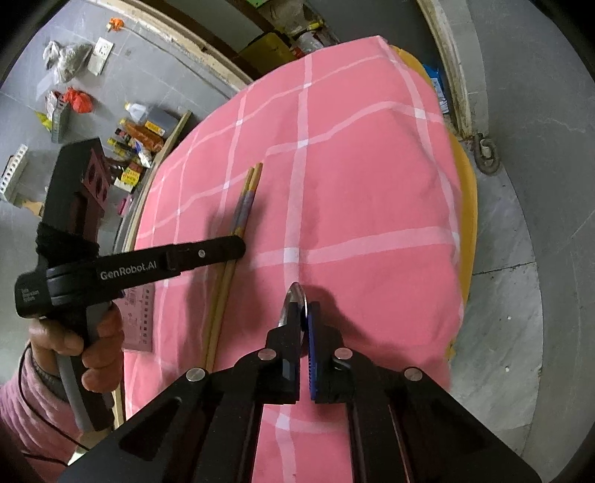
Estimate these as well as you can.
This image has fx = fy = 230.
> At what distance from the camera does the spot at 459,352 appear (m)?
Around 0.561m.
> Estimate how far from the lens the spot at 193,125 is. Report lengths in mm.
Somewhere near 760mm.
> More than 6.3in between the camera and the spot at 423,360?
no
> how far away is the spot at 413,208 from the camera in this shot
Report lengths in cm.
Roughly 10.6cm from the viewpoint.
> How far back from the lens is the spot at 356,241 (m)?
Looks like 0.119m.
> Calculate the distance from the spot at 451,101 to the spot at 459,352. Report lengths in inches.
approx 39.0in
